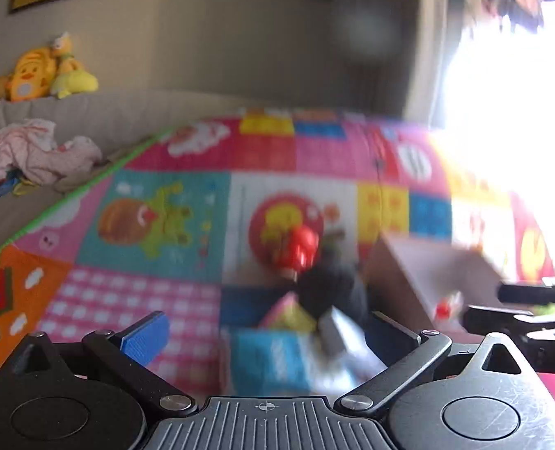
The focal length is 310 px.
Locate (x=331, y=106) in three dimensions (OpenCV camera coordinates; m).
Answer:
(0.232, -0.507, 1.229)

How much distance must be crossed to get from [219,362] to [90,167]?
2.702 ft

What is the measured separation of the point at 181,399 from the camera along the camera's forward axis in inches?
2.39

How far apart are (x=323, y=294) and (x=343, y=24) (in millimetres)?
1240

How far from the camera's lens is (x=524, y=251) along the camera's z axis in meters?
0.52

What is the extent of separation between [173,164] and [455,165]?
539mm

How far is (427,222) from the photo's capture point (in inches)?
19.19

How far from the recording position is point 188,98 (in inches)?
38.31

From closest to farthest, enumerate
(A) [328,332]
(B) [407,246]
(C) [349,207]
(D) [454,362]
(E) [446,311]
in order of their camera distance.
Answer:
(D) [454,362] → (A) [328,332] → (E) [446,311] → (B) [407,246] → (C) [349,207]

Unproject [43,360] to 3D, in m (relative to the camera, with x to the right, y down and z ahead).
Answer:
(-0.073, 0.041, 0.068)

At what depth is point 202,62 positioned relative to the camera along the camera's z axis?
1102mm

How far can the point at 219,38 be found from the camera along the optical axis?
1.07 m

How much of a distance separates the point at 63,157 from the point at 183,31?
0.71m

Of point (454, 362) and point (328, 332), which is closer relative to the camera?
point (454, 362)

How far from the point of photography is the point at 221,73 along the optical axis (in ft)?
3.71

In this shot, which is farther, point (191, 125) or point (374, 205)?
point (191, 125)

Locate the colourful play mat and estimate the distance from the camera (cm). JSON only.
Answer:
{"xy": [133, 297], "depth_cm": 31.4}

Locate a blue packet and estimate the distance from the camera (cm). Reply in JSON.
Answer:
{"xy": [268, 358], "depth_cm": 21.8}

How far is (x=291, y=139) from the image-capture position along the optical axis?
510 millimetres

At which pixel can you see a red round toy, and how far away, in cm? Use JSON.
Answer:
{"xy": [299, 248], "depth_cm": 38.1}
